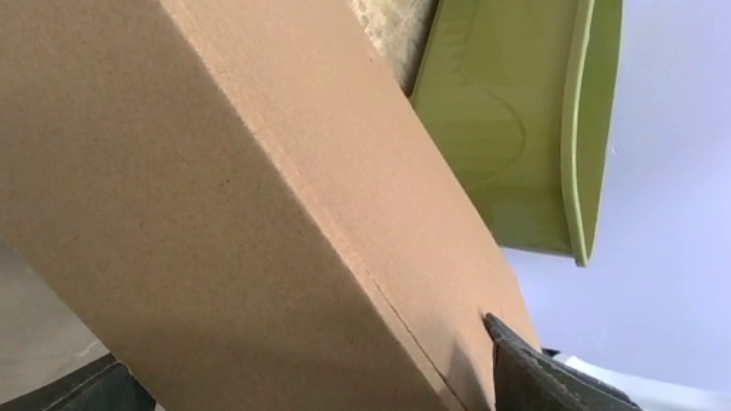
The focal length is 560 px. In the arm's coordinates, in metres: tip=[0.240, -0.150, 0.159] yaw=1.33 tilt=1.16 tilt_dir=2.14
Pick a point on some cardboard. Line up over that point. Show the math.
Cardboard: pixel (158, 96)
Going straight down, the gripper lands at: (5, 283)
Gap right in the image ≈ -0.058 m (as if seen from straight overhead; perspective puts the point's pixel right of the landing spot)
Gap up in the image ≈ 0.055 m
Image right, in the arm's axes = (cos(yaw), sin(yaw)) = (cos(1.33), sin(1.33)) = (0.238, 0.971)
Image up, in the arm's axes = (-sin(yaw), cos(yaw)) = (-0.971, 0.238)
Move = gap right * image right + gap up * image up = -0.058 * (0.238, 0.971) + 0.055 * (-0.971, 0.238) = (-0.067, -0.043) m
New position = tip + move = (0.240, -0.150) + (-0.067, -0.043) = (0.173, -0.193) m
Distance to move = sqrt((-0.067)^2 + (-0.043)^2) = 0.080 m
Lined up to begin with (within 0.02 m)? 0.080 >= 0.02, so no
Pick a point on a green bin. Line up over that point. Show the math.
Green bin: pixel (516, 83)
Going straight down, the gripper lands at: (5, 283)
Gap right in the image ≈ 0.366 m
Gap up in the image ≈ 0.128 m
Image right, in the arm's axes = (cos(yaw), sin(yaw)) = (cos(1.33), sin(1.33)) = (0.238, 0.971)
Image up, in the arm's axes = (-sin(yaw), cos(yaw)) = (-0.971, 0.238)
Move = gap right * image right + gap up * image up = 0.366 * (0.238, 0.971) + 0.128 * (-0.971, 0.238) = (-0.037, 0.386) m
New position = tip + move = (0.240, -0.150) + (-0.037, 0.386) = (0.203, 0.236) m
Distance to move = sqrt((-0.037)^2 + 0.386^2) = 0.388 m
Lined up to begin with (within 0.02 m)? 0.388 >= 0.02, so no
